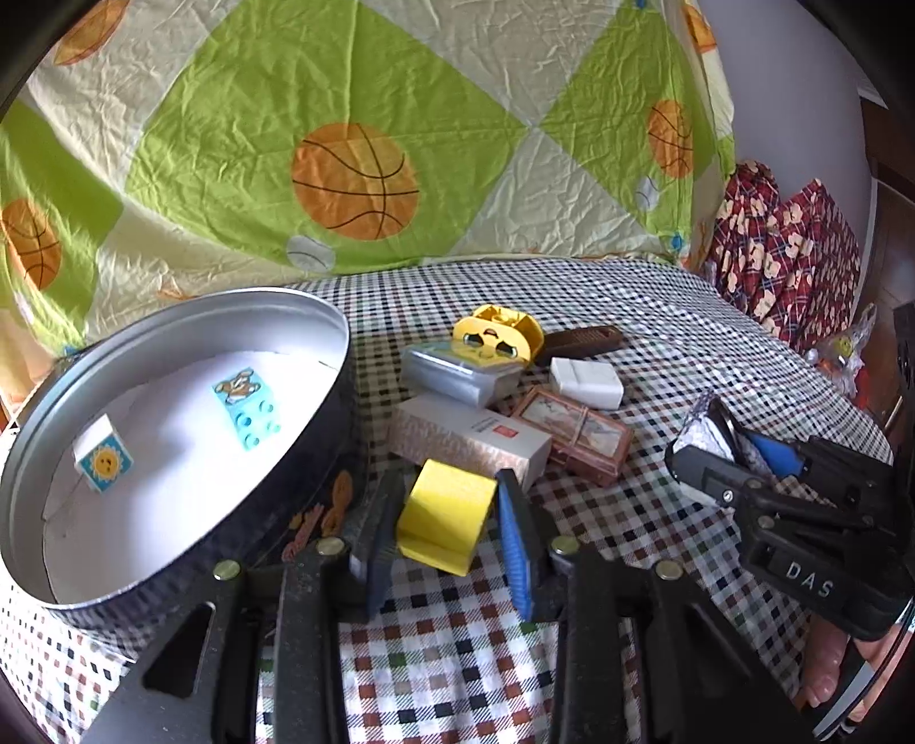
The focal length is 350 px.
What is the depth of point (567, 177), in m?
0.430
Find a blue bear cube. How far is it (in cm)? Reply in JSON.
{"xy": [246, 396], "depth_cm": 18.0}
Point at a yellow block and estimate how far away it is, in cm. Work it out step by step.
Location: (440, 525)
Edges: (405, 504), (481, 529)
Size in the image = √((481 - 405)² + (529 - 504)²) = 80 px
True size ≈ 2.5 cm
Depth = focal length × true size / size in the image = 350 × 2.5 / 80 = 10.9 cm
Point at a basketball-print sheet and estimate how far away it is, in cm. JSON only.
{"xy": [529, 107], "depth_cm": 34.9}
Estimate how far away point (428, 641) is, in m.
0.115
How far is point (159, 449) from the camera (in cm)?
18.2
